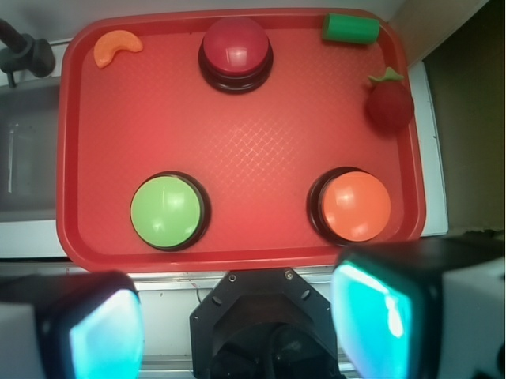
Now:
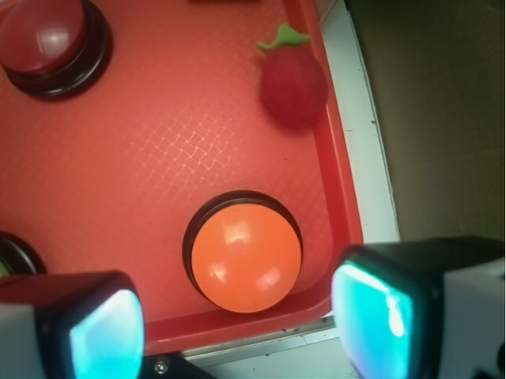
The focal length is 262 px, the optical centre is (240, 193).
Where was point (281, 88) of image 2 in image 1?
[387, 106]
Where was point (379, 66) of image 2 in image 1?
[442, 101]
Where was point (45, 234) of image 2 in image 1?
[216, 178]
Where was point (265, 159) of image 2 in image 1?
[364, 150]
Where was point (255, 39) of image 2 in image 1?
[364, 73]
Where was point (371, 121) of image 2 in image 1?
[433, 136]
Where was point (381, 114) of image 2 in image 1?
[441, 132]
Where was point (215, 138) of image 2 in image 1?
[334, 132]
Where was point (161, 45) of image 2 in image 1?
[304, 69]
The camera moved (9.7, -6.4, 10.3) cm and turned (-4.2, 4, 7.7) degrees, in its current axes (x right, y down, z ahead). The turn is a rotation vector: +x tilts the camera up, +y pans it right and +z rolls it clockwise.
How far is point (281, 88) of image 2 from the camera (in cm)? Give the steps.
In image 1: (387, 106)
Lens distortion: too large to triangulate
Depth ~ 17.1 cm
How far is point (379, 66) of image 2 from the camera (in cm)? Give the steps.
In image 1: (442, 101)
Lens distortion: too large to triangulate
Depth ~ 21.1 cm
